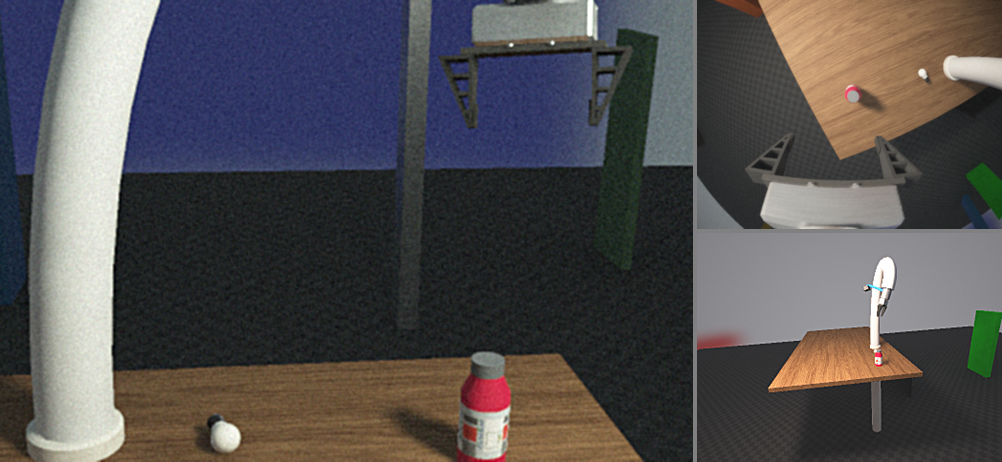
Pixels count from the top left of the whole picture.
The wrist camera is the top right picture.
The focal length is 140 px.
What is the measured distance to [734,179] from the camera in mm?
1798

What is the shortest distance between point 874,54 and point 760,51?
1.367 meters

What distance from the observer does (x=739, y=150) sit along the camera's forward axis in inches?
62.58

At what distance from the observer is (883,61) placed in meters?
0.434

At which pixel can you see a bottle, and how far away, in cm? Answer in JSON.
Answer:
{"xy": [853, 93], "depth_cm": 36.1}

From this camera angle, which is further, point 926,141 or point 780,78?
point 926,141

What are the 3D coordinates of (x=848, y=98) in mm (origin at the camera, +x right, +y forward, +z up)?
(-1, 365, 39)

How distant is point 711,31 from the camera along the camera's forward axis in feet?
3.605

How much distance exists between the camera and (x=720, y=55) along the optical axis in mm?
1211

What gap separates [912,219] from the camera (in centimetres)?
190.0

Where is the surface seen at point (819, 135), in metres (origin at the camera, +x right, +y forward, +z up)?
(-0.305, 1.467, -0.215)

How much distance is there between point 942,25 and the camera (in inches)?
15.06

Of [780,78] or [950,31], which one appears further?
[780,78]

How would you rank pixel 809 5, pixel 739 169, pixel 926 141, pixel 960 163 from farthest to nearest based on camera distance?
1. pixel 739 169
2. pixel 960 163
3. pixel 926 141
4. pixel 809 5

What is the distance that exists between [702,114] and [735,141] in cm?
85.1

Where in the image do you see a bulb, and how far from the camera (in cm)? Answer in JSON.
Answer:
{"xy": [923, 75], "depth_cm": 41.7}

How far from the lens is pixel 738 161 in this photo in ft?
5.439

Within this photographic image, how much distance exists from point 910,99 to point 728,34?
2046 mm

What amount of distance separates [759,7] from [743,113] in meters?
1.250
